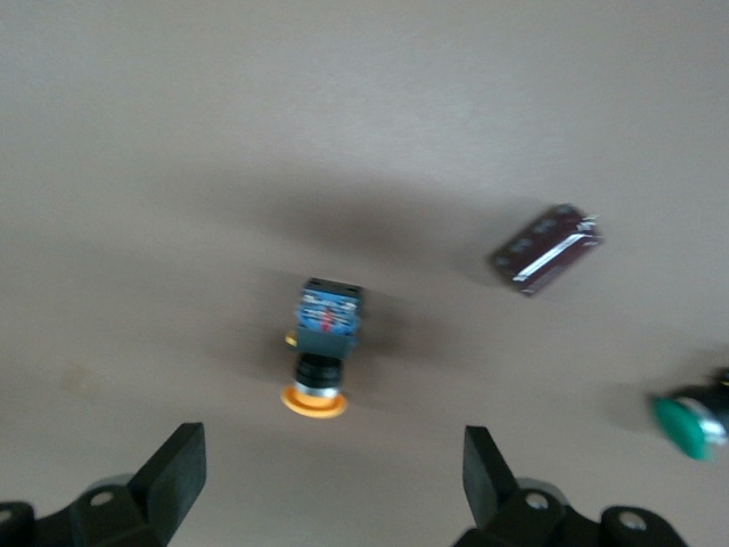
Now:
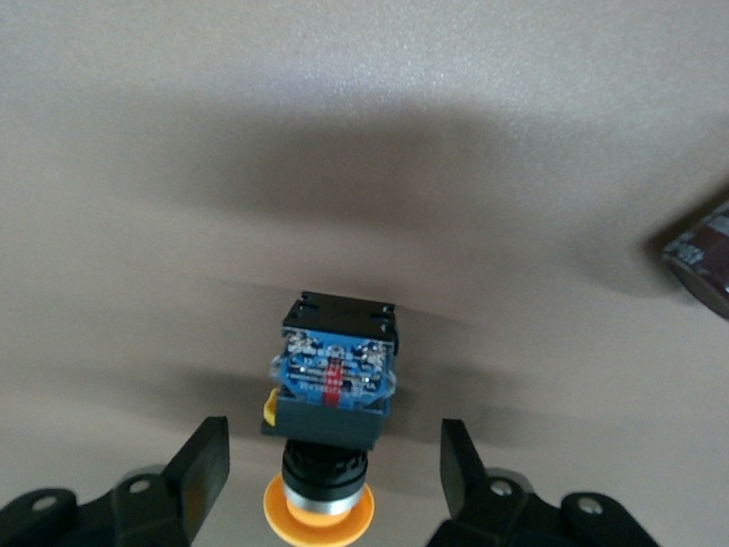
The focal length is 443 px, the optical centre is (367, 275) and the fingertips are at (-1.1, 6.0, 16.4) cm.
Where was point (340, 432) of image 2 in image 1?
[329, 348]
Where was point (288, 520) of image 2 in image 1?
[297, 402]
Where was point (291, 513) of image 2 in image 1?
[299, 399]
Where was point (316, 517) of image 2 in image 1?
[313, 400]
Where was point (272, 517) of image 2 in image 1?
[289, 400]
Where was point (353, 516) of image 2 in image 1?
[335, 403]
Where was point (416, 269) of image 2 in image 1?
[372, 267]
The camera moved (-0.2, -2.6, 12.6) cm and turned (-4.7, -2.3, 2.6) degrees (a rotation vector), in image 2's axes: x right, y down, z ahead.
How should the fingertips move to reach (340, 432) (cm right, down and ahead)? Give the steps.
Same point in image 1: (329, 348)
Lens distortion: small
Without the rotation = (329, 348) rotated by (4.7, 2.3, -2.6) degrees = (350, 312)
Parallax in y = 312 - 432 = -120 px
Pixels from centre = 312 - 275 = 37 px
Depth = (focal length * move down - pixels from centre * move ahead) / parallax = (443 * (-2.6) - 37 * 12.6) / (-120) = (-1151.8 - 466.2) / (-120) = -1618 / (-120) = 13.5 cm
Right of the camera = (x - centre x) * depth / focal length = (340 - 367) * 13.5 / 443 = -0.8 cm
Down from the camera = (y - centre y) * depth / focal length = (432 - 275) * 13.5 / 443 = 4.8 cm
Offset = (right, down, depth) - fingertips = (-0.8, 4.8, 13.5) - (-1.1, 6.0, 16.4) = (0.3, -1.2, -2.9) cm
Between the fingers? maybe
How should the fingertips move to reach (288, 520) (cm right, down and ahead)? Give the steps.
Same point in image 1: (297, 402)
Lens distortion: small
Without the rotation = (297, 402) rotated by (4.7, 2.3, -2.6) degrees = (321, 365)
Parallax in y = 365 - 520 = -155 px
Pixels from centre = 365 - 275 = 90 px
Depth = (focal length * move down - pixels from centre * move ahead) / parallax = (443 * (-2.6) - 90 * 12.6) / (-155) = (-1151.8 - 1134) / (-155) = -2285.8 / (-155) = 14.7 cm
Right of the camera = (x - centre x) * depth / focal length = (288 - 367) * 14.7 / 443 = -2.6 cm
Down from the camera = (y - centre y) * depth / focal length = (520 - 275) * 14.7 / 443 = 8.1 cm
Offset = (right, down, depth) - fingertips = (-2.6, 8.1, 14.7) - (-1.1, 6.0, 16.4) = (-1.5, 2.1, -1.7) cm
Between the fingers? no
